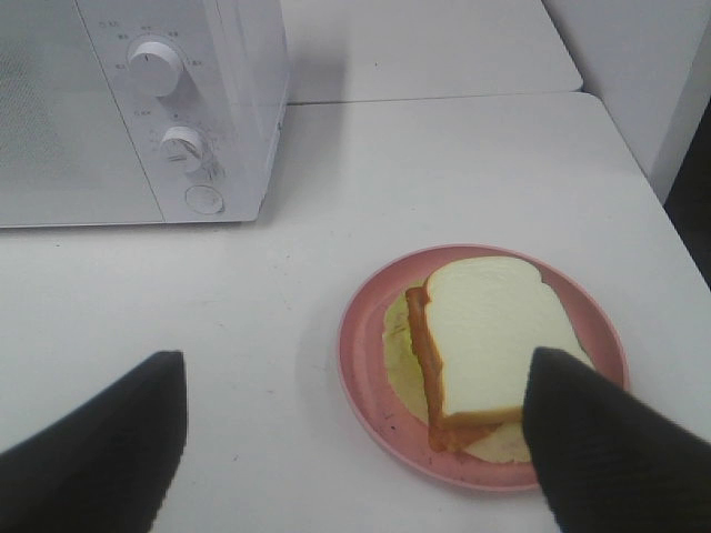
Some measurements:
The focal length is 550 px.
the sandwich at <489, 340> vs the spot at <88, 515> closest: the spot at <88, 515>
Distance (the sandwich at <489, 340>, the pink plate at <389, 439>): 9.8cm
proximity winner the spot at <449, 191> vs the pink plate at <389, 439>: the pink plate at <389, 439>
